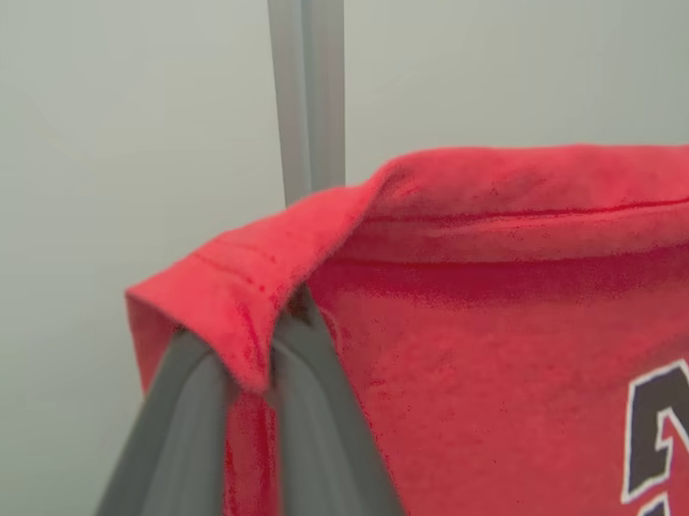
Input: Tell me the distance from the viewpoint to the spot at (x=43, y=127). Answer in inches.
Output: Roughly 12.7 in.
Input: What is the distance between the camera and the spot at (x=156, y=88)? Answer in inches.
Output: Roughly 14.3 in.
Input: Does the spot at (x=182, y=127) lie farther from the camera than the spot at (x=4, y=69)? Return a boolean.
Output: True
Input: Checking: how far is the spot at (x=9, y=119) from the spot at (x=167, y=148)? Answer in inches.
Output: Roughly 4.8 in.
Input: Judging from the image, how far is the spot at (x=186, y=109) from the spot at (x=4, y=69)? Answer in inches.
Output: Roughly 5.4 in.
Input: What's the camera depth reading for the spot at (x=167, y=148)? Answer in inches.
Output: Roughly 15.5 in.
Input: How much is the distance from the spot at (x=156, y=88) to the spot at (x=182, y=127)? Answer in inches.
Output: Roughly 1.5 in.
